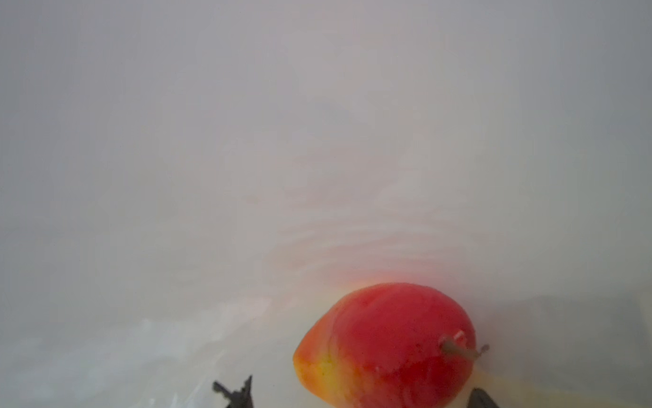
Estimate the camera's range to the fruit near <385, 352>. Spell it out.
ten centimetres
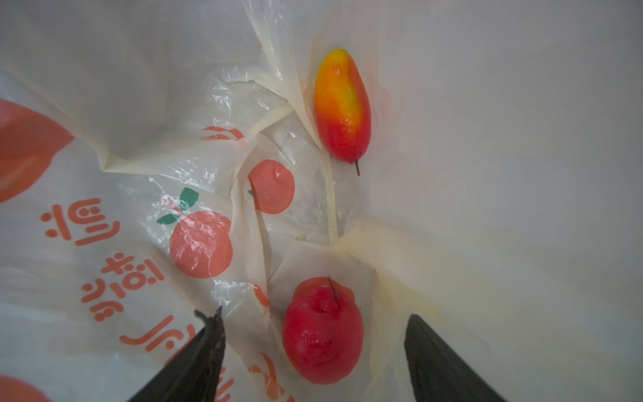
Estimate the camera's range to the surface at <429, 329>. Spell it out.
eight centimetres
